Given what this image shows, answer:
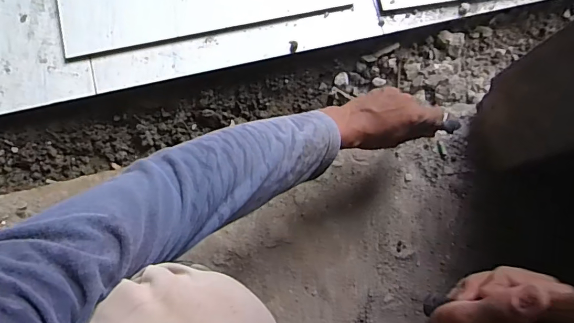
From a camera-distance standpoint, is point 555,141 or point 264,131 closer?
point 264,131

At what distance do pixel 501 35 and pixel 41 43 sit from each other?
2.767ft

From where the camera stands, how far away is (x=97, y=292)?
220 millimetres

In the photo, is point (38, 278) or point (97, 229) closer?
point (38, 278)

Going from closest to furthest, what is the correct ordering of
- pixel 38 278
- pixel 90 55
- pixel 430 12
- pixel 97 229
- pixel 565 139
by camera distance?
pixel 38 278
pixel 97 229
pixel 565 139
pixel 90 55
pixel 430 12

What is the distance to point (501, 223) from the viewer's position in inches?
29.88

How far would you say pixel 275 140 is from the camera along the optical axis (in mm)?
444

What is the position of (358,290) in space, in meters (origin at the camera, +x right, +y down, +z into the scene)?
(0.110, 0.204, 0.670)

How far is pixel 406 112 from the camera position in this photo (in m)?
0.553

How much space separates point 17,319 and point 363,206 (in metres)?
0.580

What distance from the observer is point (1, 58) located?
2.222 ft

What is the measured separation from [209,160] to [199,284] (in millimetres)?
159

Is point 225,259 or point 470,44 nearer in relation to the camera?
point 225,259

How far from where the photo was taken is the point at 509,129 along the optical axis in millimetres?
683

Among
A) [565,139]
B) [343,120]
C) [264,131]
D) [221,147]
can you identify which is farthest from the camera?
[565,139]

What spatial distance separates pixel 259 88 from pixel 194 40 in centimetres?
14.2

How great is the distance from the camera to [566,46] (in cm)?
54.7

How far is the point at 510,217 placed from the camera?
0.742 m

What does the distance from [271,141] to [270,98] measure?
345 mm

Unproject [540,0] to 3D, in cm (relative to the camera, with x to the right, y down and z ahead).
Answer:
(46.0, -29.5, 81.2)

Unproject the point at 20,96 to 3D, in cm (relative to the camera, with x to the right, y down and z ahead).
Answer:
(-44.5, -10.9, 66.7)

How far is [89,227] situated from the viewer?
0.241 meters

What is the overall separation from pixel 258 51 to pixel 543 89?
423mm
